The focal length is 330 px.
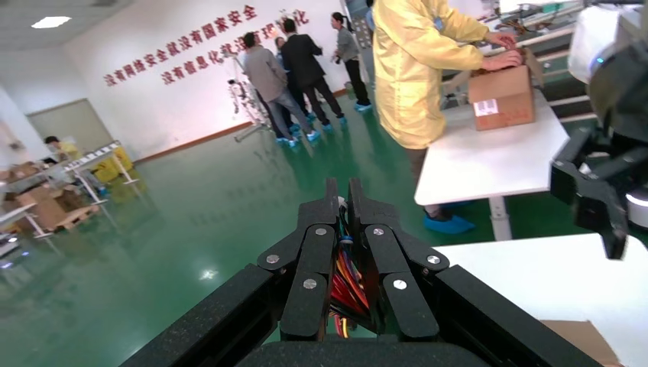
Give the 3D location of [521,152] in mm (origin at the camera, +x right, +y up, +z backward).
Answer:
(799, 141, -1337)

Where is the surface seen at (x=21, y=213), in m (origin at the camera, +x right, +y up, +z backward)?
(-4.945, -0.431, -5.381)

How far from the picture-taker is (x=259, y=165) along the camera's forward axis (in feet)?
16.037

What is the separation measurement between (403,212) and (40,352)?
308.9 cm

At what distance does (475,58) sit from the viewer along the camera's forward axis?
1.374 m

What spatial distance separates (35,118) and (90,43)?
187.8 centimetres

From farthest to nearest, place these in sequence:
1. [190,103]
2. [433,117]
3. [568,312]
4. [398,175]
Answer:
[190,103] > [398,175] > [433,117] > [568,312]

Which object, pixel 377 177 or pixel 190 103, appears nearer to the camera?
pixel 377 177

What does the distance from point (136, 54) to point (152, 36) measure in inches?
21.78

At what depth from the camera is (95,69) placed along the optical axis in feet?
23.003

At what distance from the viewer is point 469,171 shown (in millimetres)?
1346

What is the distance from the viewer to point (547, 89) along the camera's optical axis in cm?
209.3

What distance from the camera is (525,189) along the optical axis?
1123mm

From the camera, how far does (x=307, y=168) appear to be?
415.3cm

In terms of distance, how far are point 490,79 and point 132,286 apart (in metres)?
3.317

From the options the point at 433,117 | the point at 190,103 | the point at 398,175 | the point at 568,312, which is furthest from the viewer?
the point at 190,103

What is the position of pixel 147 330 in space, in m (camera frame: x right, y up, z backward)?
(-1.319, -1.075, -2.472)

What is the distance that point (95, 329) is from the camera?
8.758 feet

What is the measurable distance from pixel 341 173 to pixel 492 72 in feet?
7.554

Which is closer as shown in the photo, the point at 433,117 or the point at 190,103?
the point at 433,117

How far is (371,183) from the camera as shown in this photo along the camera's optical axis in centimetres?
325.4

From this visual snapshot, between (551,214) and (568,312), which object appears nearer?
(568,312)

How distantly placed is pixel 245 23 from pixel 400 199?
531.2cm
